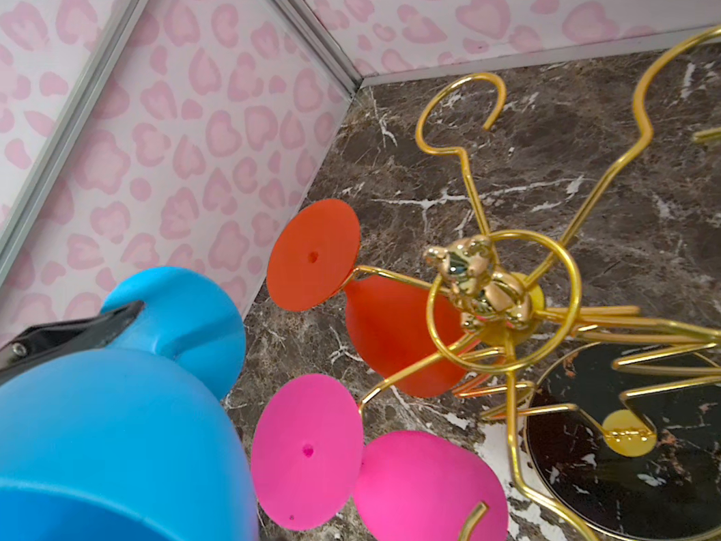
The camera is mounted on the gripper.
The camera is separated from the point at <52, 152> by 55.9 cm.
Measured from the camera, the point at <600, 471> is 42.8 cm away.
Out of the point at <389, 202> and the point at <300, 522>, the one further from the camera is the point at <389, 202>.
